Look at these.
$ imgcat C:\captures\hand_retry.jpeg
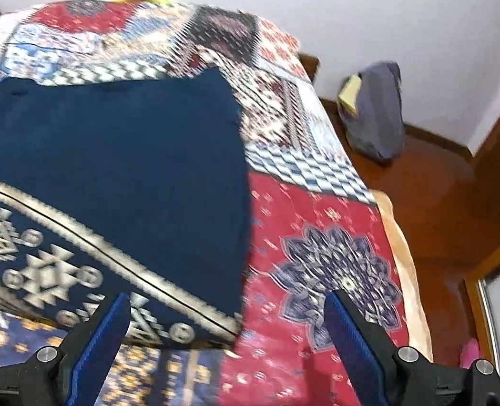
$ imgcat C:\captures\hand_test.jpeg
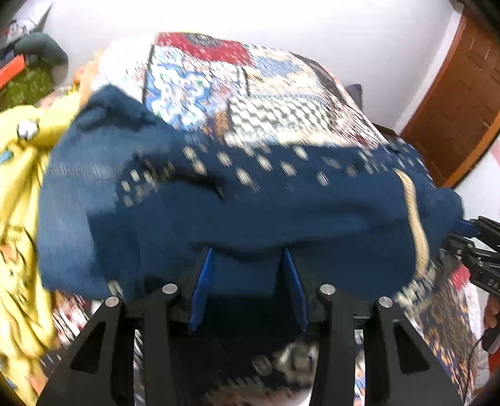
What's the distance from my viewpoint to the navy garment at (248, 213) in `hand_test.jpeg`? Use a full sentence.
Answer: The photo places the navy garment at (248, 213) in `hand_test.jpeg` at a depth of 5.3 inches.
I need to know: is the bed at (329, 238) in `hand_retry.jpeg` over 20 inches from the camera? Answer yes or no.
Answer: No
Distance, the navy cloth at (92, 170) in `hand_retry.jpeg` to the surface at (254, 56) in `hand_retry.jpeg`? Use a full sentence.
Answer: The navy cloth at (92, 170) in `hand_retry.jpeg` and the surface at (254, 56) in `hand_retry.jpeg` sit about 17.3 inches from each other.
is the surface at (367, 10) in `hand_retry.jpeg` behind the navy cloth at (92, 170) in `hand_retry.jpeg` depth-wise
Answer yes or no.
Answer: Yes
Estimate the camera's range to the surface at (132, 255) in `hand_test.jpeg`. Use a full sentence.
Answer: The camera is separated from the surface at (132, 255) in `hand_test.jpeg` by 4.7 inches.
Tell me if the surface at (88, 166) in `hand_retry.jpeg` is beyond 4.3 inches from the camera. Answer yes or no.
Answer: Yes
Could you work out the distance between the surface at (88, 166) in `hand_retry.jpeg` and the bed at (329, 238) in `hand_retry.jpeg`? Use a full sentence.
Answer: Between the surface at (88, 166) in `hand_retry.jpeg` and the bed at (329, 238) in `hand_retry.jpeg`, the distance is 7.8 inches.
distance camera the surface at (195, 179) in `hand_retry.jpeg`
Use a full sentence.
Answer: The range from the camera to the surface at (195, 179) in `hand_retry.jpeg` is 7.6 inches.
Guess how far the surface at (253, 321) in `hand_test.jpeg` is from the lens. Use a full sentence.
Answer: The estimated depth of the surface at (253, 321) in `hand_test.jpeg` from the camera is 4.3 inches.
